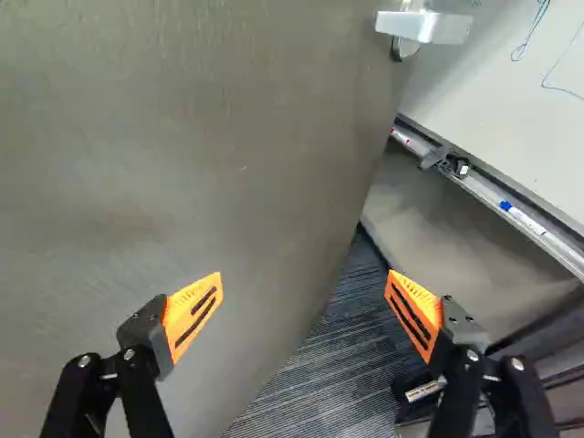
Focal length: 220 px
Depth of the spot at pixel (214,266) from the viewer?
251 mm
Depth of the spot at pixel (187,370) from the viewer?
327 mm
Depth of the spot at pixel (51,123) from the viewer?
103 mm
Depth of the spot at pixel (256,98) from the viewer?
176 mm
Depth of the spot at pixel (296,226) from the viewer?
347 mm
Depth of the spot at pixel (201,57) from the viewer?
134 mm
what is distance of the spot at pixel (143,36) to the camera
112 mm
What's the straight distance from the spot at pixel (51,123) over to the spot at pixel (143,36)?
64 mm
